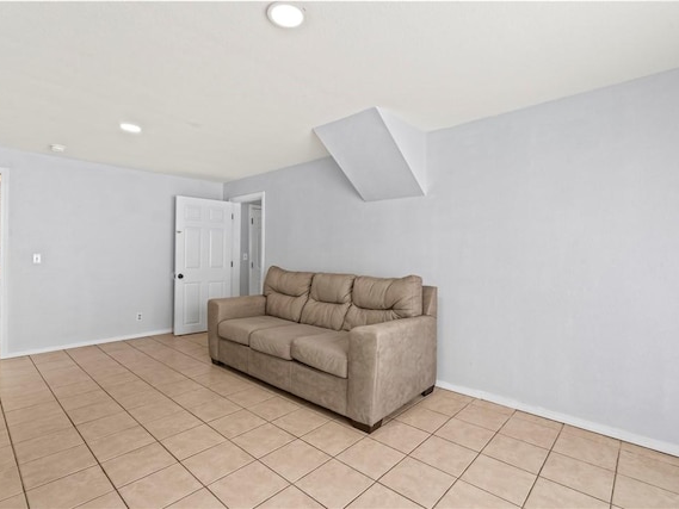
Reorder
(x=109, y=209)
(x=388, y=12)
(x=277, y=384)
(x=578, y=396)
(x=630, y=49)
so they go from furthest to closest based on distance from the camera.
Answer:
(x=109, y=209)
(x=277, y=384)
(x=578, y=396)
(x=630, y=49)
(x=388, y=12)

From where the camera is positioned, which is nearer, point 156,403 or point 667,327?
point 667,327

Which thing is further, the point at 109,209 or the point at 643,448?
the point at 109,209

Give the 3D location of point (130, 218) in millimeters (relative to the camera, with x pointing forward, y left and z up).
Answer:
(4739, 2790, 478)

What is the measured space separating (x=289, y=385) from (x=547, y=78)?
2853 mm

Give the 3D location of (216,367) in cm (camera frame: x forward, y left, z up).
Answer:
(363, 126, -116)

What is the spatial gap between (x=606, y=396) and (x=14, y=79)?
438 centimetres

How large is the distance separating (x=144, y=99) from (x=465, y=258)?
277cm

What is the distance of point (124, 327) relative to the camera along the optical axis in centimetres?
471

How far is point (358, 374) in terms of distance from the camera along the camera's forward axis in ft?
7.75

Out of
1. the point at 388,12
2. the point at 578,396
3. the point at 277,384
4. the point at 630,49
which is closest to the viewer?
the point at 388,12

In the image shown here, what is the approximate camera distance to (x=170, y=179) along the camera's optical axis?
5.08 meters

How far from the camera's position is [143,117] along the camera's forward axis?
292cm

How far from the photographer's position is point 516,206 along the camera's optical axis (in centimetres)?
271

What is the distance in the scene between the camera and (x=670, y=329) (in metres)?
2.11

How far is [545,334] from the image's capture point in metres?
2.57

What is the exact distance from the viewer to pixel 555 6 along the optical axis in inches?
61.6

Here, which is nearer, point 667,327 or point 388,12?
point 388,12

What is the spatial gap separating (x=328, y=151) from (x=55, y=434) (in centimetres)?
309

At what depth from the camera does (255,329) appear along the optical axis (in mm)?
3215

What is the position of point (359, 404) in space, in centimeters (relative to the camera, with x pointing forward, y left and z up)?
(235, -14, -101)

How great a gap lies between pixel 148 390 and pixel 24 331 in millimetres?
2129

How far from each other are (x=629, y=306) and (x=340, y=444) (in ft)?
6.73
